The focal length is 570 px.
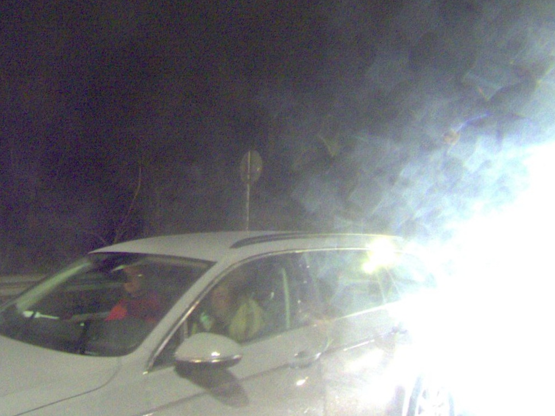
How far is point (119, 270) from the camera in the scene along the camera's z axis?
9.53 ft

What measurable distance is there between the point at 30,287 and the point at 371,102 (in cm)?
2408

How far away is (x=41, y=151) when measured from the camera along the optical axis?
54.7 feet

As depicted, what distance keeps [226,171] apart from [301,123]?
3.57m

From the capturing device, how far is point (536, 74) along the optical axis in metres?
49.9

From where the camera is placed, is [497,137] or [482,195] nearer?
[497,137]

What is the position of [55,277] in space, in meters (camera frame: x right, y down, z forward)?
(-1.39, 0.42, 3.39)

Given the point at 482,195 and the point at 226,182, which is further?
the point at 482,195

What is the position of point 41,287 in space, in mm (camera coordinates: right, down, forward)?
(-1431, 467, 3272)

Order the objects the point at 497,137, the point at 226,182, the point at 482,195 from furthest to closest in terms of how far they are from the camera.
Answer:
the point at 482,195 → the point at 497,137 → the point at 226,182

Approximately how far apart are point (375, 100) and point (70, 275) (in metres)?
24.0

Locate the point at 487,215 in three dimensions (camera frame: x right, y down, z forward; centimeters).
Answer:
(1029, 39, 3150)

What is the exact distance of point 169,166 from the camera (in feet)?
53.0

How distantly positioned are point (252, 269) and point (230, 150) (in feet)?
67.6

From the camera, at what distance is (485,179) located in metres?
32.9

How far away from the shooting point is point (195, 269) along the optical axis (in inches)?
116

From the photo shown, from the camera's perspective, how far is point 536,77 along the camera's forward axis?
1960 inches

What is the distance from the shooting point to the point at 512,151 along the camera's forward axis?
3227 cm

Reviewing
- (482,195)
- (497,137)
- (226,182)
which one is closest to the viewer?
(226,182)

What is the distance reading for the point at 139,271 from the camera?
350cm

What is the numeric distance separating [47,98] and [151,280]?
46.1 feet

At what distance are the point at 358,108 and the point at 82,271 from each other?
25.4 meters
